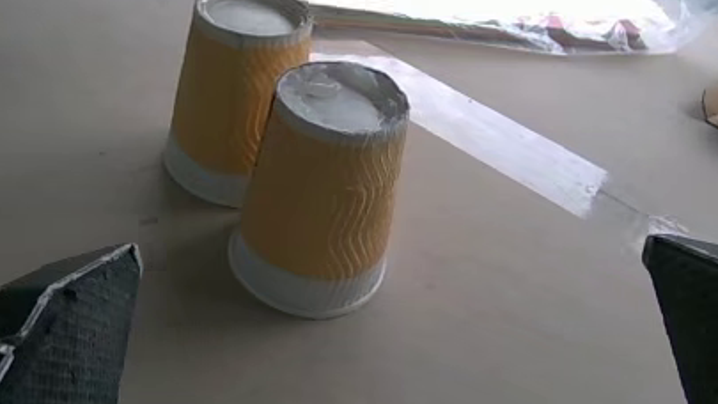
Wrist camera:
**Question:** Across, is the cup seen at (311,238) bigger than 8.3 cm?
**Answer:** no

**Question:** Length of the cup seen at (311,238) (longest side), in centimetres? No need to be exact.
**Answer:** approximately 10 cm

